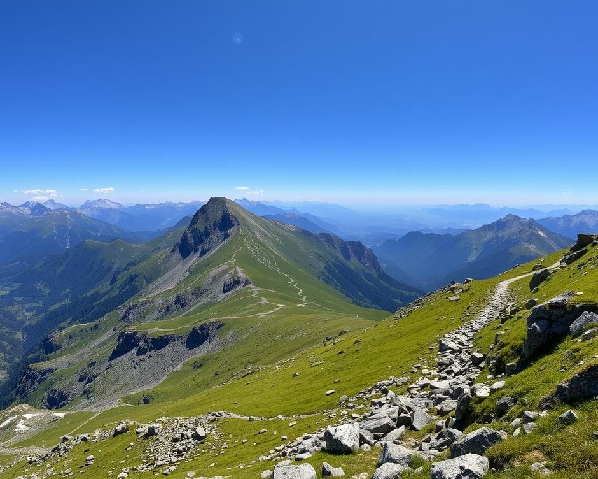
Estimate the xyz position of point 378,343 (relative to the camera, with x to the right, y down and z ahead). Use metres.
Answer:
(19.15, 25.11, 78.35)

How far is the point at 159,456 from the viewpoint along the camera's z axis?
4903 centimetres

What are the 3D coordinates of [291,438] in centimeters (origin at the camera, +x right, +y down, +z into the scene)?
(-91, 2302, 3741)

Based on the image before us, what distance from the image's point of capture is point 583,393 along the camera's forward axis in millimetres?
16072

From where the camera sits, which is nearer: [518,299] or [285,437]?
[285,437]

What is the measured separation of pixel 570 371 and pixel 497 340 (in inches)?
599

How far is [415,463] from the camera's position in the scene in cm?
1825

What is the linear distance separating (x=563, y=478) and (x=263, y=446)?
33.6 metres

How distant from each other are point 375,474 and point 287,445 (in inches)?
696

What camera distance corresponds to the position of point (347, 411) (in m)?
38.6

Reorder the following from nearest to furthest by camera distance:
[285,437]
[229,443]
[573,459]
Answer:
[573,459]
[285,437]
[229,443]

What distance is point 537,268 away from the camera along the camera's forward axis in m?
75.8

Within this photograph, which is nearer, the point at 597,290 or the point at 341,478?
the point at 341,478

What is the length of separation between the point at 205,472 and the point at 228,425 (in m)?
19.5

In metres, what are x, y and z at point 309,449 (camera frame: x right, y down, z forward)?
(0.92, 18.33, 28.25)

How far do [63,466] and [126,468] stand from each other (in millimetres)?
26917

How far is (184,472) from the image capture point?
4040 cm

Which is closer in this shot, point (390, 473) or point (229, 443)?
point (390, 473)

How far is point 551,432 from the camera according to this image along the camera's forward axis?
1504 centimetres

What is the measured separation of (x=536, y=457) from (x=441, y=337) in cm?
4021

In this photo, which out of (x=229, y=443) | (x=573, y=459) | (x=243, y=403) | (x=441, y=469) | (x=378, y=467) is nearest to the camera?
(x=573, y=459)

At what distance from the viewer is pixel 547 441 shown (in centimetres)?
1454

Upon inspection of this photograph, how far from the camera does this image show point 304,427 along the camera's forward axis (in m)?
40.3
